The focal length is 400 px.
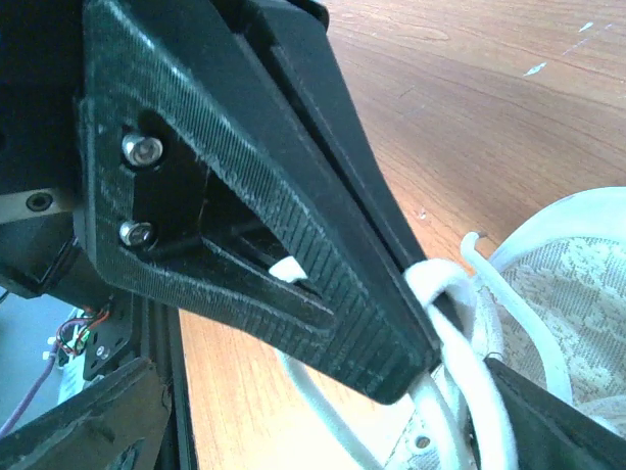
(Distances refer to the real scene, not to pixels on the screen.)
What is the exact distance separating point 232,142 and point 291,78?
0.022 meters

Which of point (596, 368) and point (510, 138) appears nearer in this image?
point (596, 368)

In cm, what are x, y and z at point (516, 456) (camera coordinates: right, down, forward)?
(3.1, 3.4, 6.1)

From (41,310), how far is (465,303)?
651 millimetres

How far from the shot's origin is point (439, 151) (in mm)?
269

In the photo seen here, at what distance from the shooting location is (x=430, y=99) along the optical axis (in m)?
0.304

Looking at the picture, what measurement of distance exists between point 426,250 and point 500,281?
0.297 feet

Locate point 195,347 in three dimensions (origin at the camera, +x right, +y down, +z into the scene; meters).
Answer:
(-0.091, 0.087, 0.308)

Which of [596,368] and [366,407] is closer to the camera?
[596,368]

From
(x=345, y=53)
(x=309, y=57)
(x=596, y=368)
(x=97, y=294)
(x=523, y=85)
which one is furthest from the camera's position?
(x=345, y=53)

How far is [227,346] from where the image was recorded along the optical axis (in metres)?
0.287

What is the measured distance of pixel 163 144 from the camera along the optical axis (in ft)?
0.247

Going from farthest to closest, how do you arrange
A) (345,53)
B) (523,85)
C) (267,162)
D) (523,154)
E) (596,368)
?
(345,53) → (523,85) → (523,154) → (596,368) → (267,162)

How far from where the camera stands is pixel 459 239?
22.3 cm

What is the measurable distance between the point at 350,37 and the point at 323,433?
0.407 metres

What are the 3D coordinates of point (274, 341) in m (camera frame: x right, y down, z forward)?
(-0.007, 0.020, 0.075)

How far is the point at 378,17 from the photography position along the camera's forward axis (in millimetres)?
434

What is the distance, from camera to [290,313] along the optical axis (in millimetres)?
72

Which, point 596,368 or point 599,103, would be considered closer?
point 596,368

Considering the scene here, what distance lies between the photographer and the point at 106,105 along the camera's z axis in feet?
0.226

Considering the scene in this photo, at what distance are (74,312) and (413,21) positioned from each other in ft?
1.635

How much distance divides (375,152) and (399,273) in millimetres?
258

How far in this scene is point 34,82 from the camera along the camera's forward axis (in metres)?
0.068
